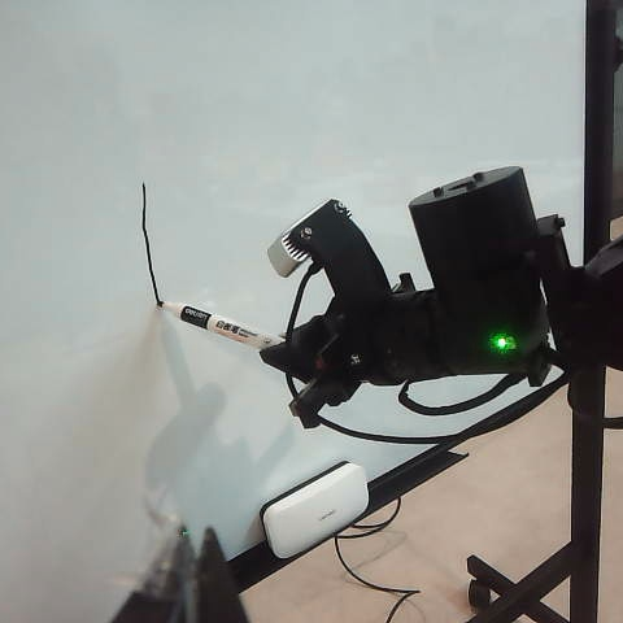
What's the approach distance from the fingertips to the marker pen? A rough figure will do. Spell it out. forty centimetres
